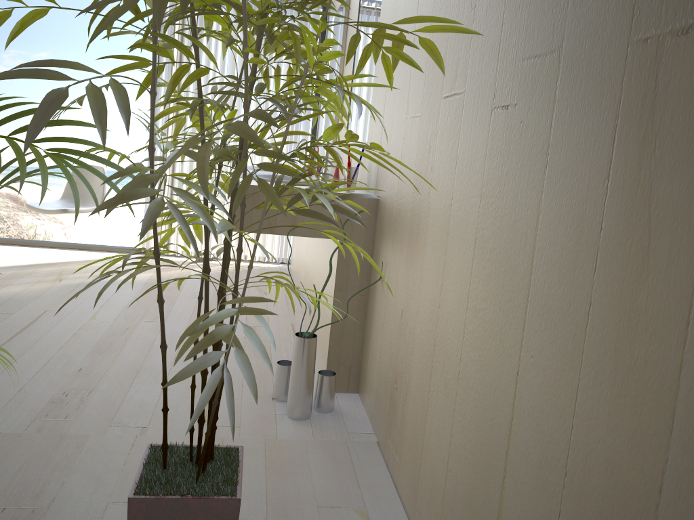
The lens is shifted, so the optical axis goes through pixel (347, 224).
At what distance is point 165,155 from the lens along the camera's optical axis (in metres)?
4.50

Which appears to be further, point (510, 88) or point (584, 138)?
point (510, 88)

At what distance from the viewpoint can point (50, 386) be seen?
2120 millimetres

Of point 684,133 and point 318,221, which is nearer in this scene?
point 684,133

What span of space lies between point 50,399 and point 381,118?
1.54m

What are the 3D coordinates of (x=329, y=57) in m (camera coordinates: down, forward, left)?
(-0.25, 0.91, 0.03)

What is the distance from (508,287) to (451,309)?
0.30 m

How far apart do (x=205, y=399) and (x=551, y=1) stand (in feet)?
2.74

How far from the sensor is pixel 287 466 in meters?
1.75

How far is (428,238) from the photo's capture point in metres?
1.59

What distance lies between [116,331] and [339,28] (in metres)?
2.20

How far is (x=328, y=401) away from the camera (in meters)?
2.12

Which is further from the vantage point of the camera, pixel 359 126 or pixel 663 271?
pixel 359 126

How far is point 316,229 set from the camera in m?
1.16

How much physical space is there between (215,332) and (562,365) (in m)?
0.52

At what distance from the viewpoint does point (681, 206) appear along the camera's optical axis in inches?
26.1

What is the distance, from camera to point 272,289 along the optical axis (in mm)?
3942

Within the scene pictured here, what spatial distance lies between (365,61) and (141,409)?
150 centimetres

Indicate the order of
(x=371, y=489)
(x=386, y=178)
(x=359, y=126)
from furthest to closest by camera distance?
(x=359, y=126) > (x=386, y=178) > (x=371, y=489)

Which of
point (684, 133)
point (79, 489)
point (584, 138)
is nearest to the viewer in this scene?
point (684, 133)

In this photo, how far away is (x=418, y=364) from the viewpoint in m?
1.58

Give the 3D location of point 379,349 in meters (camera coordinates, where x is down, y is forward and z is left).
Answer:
(0.43, 2.03, -0.11)

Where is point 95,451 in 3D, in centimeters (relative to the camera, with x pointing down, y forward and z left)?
(65, 172, 72)
